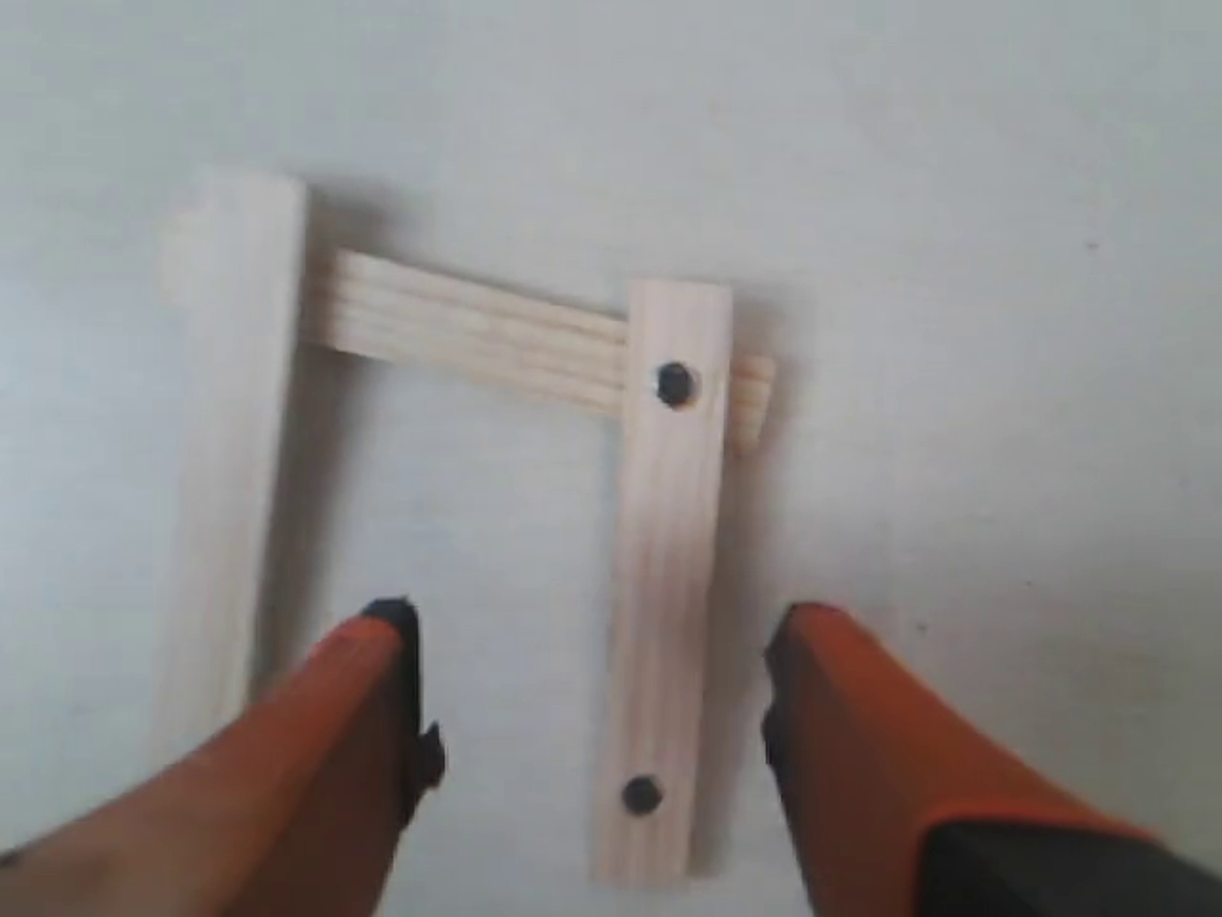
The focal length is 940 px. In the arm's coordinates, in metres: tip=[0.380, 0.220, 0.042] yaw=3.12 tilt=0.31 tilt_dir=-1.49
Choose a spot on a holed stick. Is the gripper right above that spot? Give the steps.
Holed stick: at (669, 575)
Where the gripper would land: (609, 584)
Error right in the picture ≈ 0.011 m
Error up in the picture ≈ 0.002 m
Picture right, in the arm's axes = (cos(yaw), sin(yaw)) = (cos(3.12), sin(3.12)) = (-1.000, 0.022)
Picture up, in the arm's axes = (-sin(yaw), cos(yaw)) = (-0.022, -1.000)
Move = error right × picture right + error up × picture up = 0.011 × (-1.000, 0.022) + 0.002 × (-0.022, -1.000) = (-0.011, -0.002) m
Target = tip + move = (0.380, 0.220) + (-0.011, -0.002) = (0.369, 0.218) m
Length of the move = √((-0.011)² + (-0.002)²) = 0.011 m
Lined up (within 0.02 m)? 0.011 < 0.02, so yes
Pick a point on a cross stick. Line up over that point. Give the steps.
Cross stick: at (480, 331)
Where the gripper would land: (609, 584)
Error right in the picture ≈ -0.025 m
Error up in the picture ≈ 0.044 m
Picture right, in the arm's axes = (cos(yaw), sin(yaw)) = (cos(3.12), sin(3.12)) = (-1.000, 0.022)
Picture up, in the arm's axes = (-sin(yaw), cos(yaw)) = (-0.022, -1.000)
Move = error right × picture right + error up × picture up = -0.025 × (-1.000, 0.022) + 0.044 × (-0.022, -1.000) = (0.024, -0.045) m
Target = tip + move = (0.380, 0.220) + (0.024, -0.045) = (0.404, 0.175) m
Length of the move = √(0.024² + (-0.045)²) = 0.051 m
Lined up before the move (within 0.02 m)? 0.051 ≥ 0.02, so no
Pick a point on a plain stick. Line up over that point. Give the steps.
Plain stick: at (231, 440)
Where the gripper would land: (609, 584)
Error right in the picture ≈ -0.068 m
Error up in the picture ≈ 0.025 m
Picture right, in the arm's axes = (cos(yaw), sin(yaw)) = (cos(3.12), sin(3.12)) = (-1.000, 0.022)
Picture up, in the arm's axes = (-sin(yaw), cos(yaw)) = (-0.022, -1.000)
Move = error right × picture right + error up × picture up = -0.068 × (-1.000, 0.022) + 0.025 × (-0.022, -1.000) = (0.067, -0.026) m
Target = tip + move = (0.380, 0.220) + (0.067, -0.026) = (0.447, 0.194) m
Length of the move = √(0.067² + (-0.026)²) = 0.072 m
Lined up before the move (within 0.02 m)? 0.072 ≥ 0.02, so no
